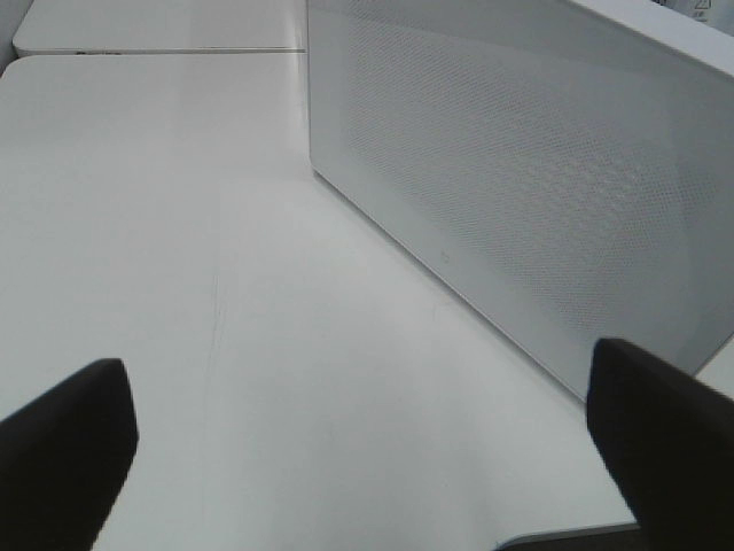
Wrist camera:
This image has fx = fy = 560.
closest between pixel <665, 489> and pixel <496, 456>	pixel <665, 489>
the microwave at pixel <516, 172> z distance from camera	34 cm
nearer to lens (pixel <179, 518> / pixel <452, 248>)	pixel <179, 518>
